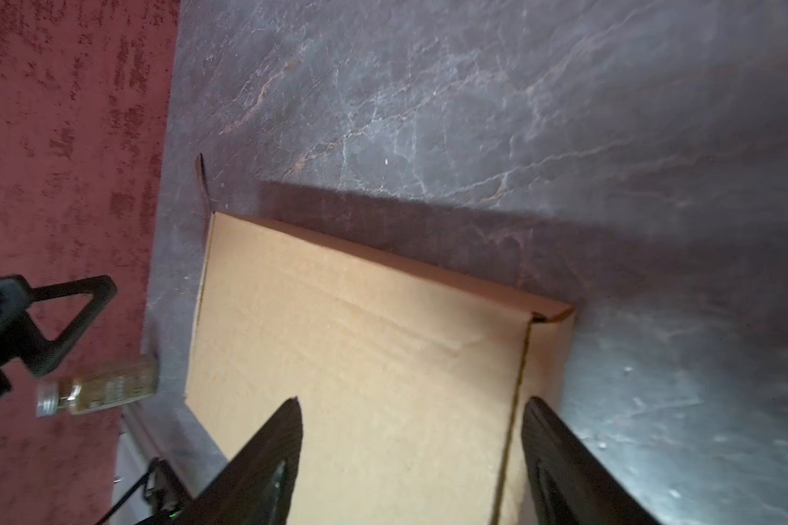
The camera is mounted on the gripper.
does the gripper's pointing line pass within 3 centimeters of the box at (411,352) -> yes
